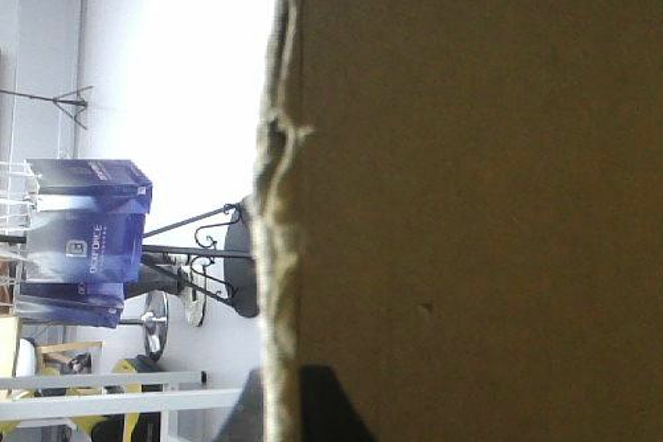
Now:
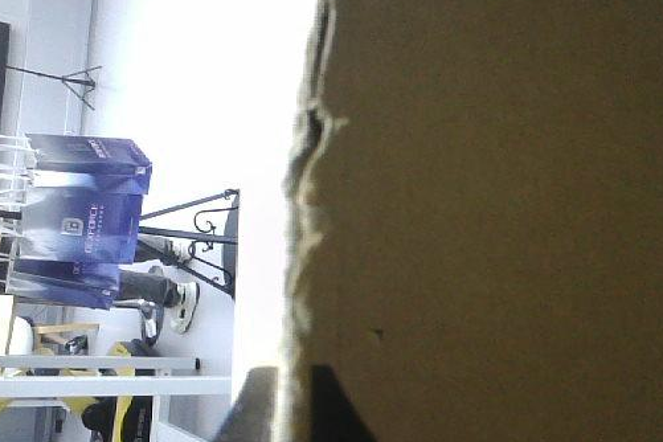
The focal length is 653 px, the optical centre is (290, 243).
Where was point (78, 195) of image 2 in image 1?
[81, 217]
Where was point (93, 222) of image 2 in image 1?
[97, 243]
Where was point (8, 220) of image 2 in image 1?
[13, 244]
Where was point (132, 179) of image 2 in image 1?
[134, 199]
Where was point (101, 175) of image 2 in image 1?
[102, 197]
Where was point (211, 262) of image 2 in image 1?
[213, 276]
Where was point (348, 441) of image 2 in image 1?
on the gripper
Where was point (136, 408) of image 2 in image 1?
[144, 424]
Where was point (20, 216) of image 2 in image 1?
[24, 240]
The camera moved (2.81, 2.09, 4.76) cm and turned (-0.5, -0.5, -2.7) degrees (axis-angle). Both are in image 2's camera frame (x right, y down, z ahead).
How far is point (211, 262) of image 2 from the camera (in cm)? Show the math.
Same point in image 1: (213, 276)
Lens distortion: small
Without the rotation = (213, 276) rotated by (0.5, 0.5, 2.7) degrees = (217, 267)
Parallax in x = 217 − 211 = 6 px, too small to triangulate
Depth by eye ≈ 353.3 cm
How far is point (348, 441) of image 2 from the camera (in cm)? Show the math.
Same point in image 1: it moves with the camera, so can't triangulate
Depth by eye ≈ 8.9 cm
